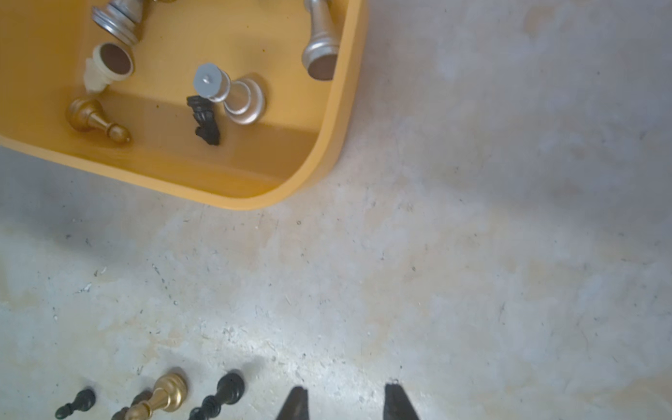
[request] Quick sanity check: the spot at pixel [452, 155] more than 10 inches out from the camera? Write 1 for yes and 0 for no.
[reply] 0
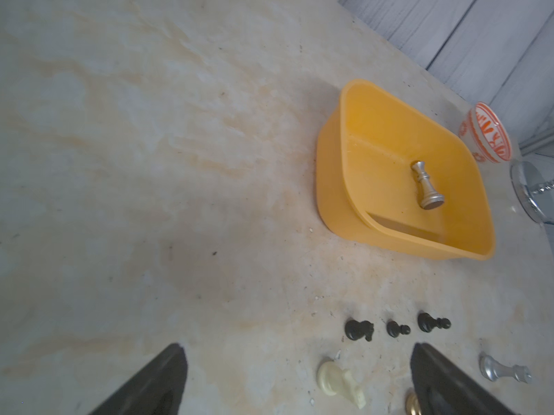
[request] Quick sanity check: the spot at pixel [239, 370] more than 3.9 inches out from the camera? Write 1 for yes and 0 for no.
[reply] 1
